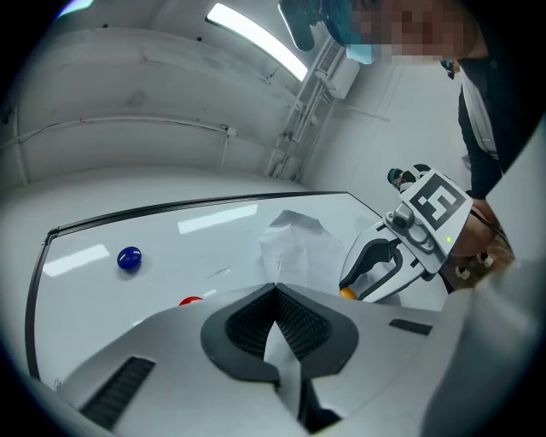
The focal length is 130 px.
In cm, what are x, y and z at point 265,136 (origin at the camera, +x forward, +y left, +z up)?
(175.8, 10.7, 125.0)

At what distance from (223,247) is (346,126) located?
280.5 cm

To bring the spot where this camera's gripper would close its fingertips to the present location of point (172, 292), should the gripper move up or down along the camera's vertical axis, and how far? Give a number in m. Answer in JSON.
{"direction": "down", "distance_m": 0.019}

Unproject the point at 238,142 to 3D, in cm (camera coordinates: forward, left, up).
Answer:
(145.4, 43.2, 96.1)

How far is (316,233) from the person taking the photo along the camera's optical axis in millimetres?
250

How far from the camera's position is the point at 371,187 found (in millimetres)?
1812

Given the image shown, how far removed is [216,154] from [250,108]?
0.771m

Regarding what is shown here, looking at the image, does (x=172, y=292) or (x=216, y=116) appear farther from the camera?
(x=216, y=116)

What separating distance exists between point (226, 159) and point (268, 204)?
1.523 meters

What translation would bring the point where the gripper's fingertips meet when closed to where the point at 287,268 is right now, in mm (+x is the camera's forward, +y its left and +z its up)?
(57, -12, -14)

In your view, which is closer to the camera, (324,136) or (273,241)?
(273,241)

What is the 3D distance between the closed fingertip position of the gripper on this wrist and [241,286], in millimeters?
52

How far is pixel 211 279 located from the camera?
12.4cm

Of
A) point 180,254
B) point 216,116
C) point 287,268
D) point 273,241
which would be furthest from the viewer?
point 216,116

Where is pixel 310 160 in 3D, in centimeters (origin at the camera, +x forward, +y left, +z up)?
(246.1, -76.6, 120.3)

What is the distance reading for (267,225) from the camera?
23.2 centimetres

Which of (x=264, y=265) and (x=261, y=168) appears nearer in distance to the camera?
(x=264, y=265)

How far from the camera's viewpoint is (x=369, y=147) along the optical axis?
1.704 metres

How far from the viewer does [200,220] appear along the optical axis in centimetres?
18.6

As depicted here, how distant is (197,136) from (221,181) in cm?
56.2

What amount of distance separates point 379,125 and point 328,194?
7.540 feet

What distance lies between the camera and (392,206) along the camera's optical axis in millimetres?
1613

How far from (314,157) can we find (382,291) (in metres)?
2.744

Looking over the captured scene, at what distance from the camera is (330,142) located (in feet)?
7.009

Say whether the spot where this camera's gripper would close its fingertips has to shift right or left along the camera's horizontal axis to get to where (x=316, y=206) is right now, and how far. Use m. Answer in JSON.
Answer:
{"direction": "right", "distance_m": 0.129}

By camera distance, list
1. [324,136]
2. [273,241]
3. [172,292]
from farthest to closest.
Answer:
[324,136], [273,241], [172,292]

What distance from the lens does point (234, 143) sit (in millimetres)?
1430
